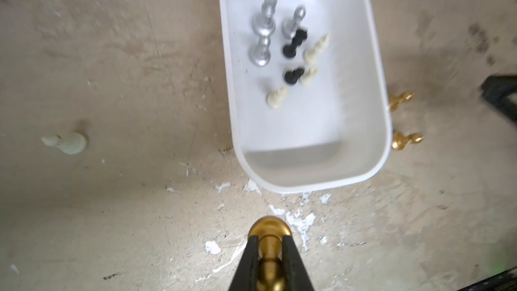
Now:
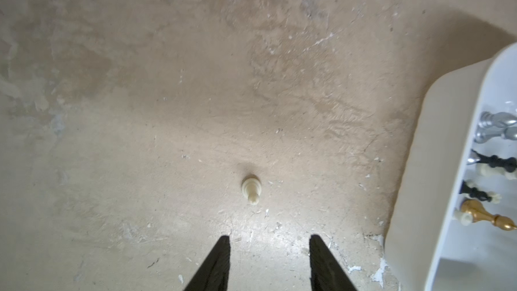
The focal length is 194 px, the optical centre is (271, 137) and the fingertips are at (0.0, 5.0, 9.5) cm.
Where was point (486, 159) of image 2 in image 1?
[291, 43]
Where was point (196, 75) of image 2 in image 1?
out of view
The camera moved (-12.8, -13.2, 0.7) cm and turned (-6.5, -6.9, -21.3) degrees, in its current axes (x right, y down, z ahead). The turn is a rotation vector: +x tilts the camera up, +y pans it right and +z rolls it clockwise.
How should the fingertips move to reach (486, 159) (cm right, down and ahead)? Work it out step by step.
Match in image 1: (291, 43)
Lens distortion: small
Corrected for the turn = (291, 43) rotated by (6.5, 6.9, 21.3) degrees = (357, 31)
Disparity in x = 357 - 486 = -129 px
Pixels from centre = 357 - 271 = 86 px
Depth = (focal length * move right - pixels from centre * move ahead) / disparity = (194 * (-12.8) - 86 * 0.7) / (-129) = (-2483.2 - 60.2) / (-129) = -2543.4 / (-129) = 19.7 cm
Right of the camera: about 21.9 cm
Down from the camera: about 2.1 cm
From the fingertips = (right, down, depth) - fingertips = (21.9, 2.1, 19.7) - (0.0, 5.0, 9.5) = (21.9, -2.9, 10.2) cm
Is that point where the fingertips would close? no
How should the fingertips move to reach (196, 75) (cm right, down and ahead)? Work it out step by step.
Match in image 1: out of view, so can't triangulate
Depth: about 18.1 cm
Right of the camera: about -7.0 cm
Down from the camera: about -5.4 cm
From the fingertips = (right, down, depth) - fingertips = (-7.0, -5.4, 18.1) - (0.0, 5.0, 9.5) = (-7.0, -10.4, 8.6) cm
Is that point where the fingertips would close? no
